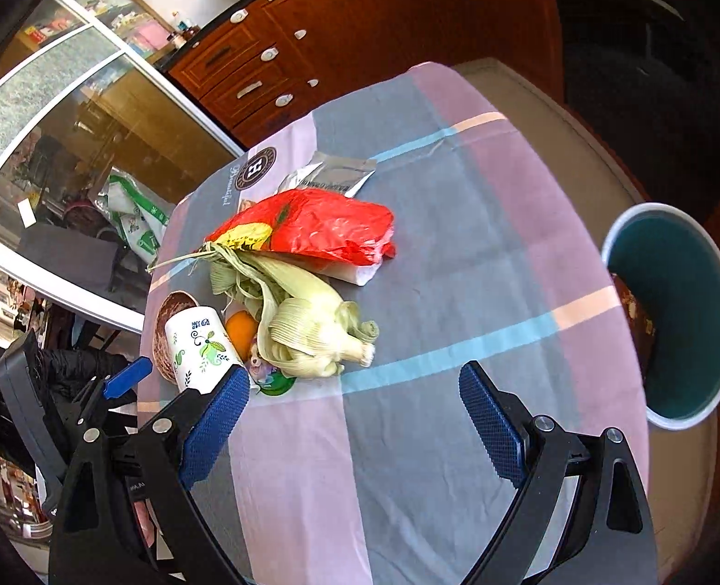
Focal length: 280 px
What's the camera's distance to the spot at pixel (428, 491), in millimetres? Format: JSON -> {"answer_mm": 148}
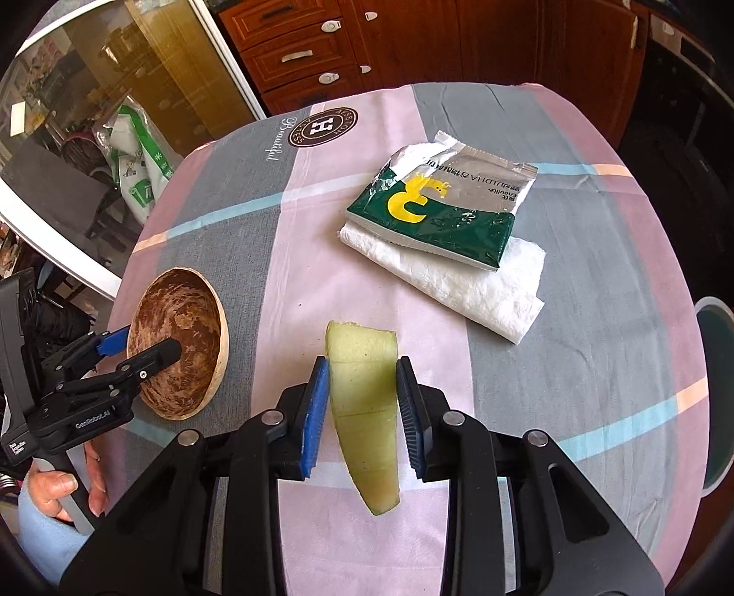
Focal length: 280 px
What's the camera's distance to the spot at pixel (402, 486), in millimetres? Format: JSON -> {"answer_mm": 122}
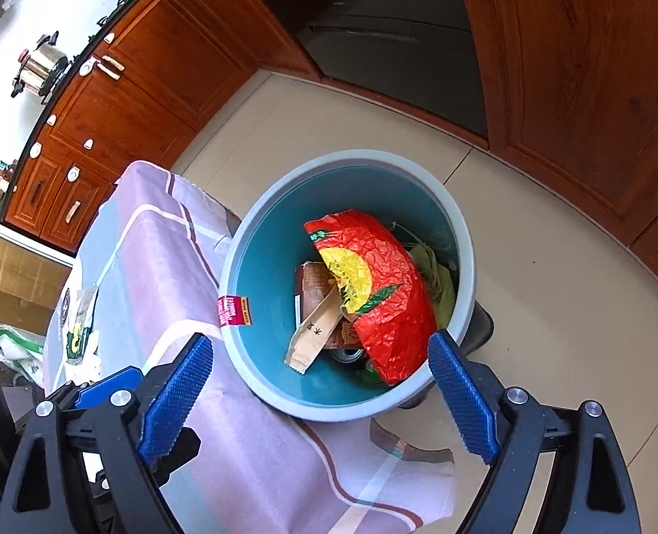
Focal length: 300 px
What's the camera's distance to the spot at pixel (427, 138), in millimetres? Format: JSON -> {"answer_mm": 735}
